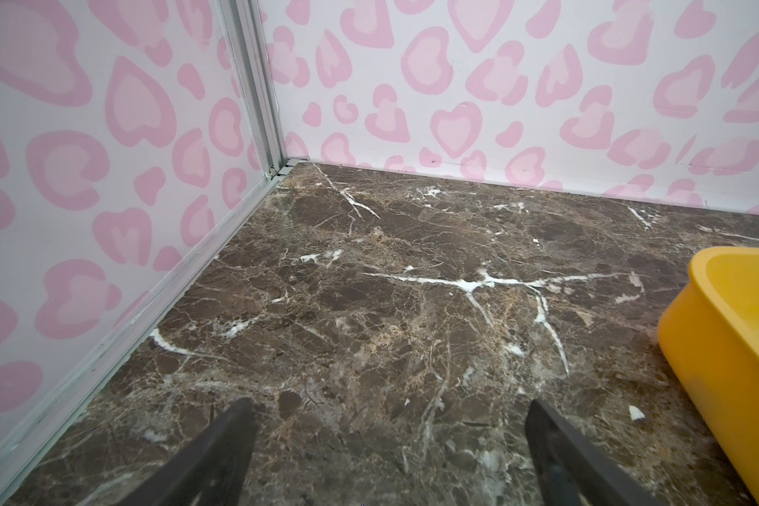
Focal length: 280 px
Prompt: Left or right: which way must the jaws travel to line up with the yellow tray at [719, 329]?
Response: right

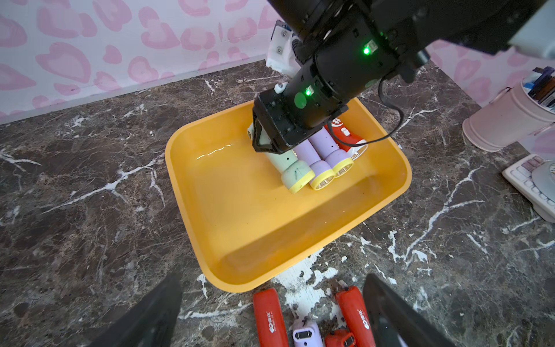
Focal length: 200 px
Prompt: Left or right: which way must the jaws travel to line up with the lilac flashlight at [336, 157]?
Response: right

